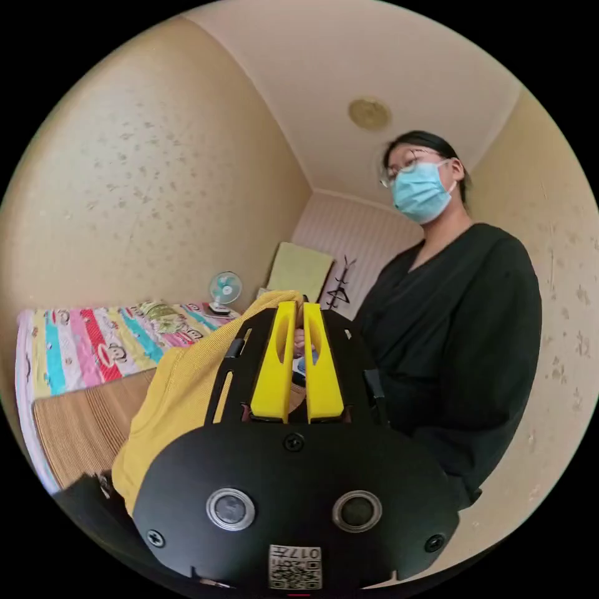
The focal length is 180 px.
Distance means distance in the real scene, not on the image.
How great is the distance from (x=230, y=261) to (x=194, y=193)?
3.627 ft

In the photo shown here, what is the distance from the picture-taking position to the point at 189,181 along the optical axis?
134.0cm

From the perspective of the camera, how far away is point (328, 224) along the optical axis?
3.252 metres

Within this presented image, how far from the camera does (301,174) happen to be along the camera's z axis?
108.52 inches

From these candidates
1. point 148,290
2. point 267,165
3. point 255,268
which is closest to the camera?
point 148,290

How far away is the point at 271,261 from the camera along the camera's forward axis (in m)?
3.246

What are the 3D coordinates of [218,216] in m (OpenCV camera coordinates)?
(-1.028, -1.112, 1.889)

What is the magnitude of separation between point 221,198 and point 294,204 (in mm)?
1639

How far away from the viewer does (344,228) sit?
3166 mm

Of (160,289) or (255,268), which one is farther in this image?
(255,268)

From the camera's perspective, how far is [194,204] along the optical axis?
1530 mm

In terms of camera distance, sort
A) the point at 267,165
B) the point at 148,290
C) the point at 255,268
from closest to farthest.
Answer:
1. the point at 148,290
2. the point at 267,165
3. the point at 255,268

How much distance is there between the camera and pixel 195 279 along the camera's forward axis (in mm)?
1983

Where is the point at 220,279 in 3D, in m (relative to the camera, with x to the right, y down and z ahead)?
(-0.985, -0.319, 2.007)

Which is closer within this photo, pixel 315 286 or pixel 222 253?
pixel 222 253

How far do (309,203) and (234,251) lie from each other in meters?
2.013

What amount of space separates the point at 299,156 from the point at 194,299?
2.916 metres

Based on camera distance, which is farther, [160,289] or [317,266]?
[317,266]

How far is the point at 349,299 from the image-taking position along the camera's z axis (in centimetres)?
332.6

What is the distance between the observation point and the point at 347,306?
11.003 feet

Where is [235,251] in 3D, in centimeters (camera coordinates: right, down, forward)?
(-95.7, -80.0, 239.3)

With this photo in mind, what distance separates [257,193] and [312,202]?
150.0 cm

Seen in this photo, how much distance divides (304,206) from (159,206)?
2837mm
